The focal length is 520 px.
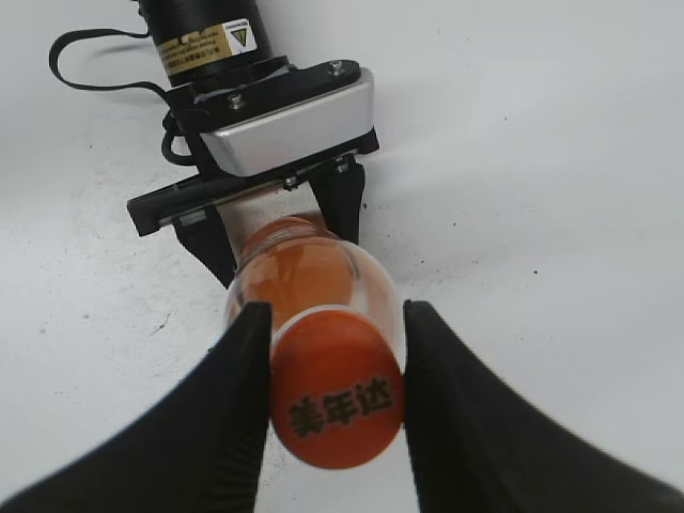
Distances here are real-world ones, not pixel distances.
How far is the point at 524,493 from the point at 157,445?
45mm

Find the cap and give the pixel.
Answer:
[337, 390]

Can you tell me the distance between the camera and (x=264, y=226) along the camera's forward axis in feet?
1.11

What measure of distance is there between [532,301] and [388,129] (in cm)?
15.6

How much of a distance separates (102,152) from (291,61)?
13.1cm

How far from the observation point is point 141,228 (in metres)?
0.28

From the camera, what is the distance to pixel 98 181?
0.33 metres

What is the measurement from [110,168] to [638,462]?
41.6cm

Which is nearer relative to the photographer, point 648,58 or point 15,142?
point 15,142

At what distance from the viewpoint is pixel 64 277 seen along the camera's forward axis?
328 millimetres

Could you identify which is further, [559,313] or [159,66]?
[559,313]

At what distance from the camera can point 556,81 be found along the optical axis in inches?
14.11

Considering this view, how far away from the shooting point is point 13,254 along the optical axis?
0.32m

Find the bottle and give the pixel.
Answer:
[305, 273]

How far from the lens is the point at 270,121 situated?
20.8cm

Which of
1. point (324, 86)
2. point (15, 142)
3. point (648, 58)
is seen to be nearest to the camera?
point (324, 86)

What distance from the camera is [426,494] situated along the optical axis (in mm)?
95

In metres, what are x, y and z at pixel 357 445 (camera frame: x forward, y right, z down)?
(0.109, 0.003, 0.043)

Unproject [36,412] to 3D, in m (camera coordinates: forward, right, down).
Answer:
(0.331, -0.193, 0.110)
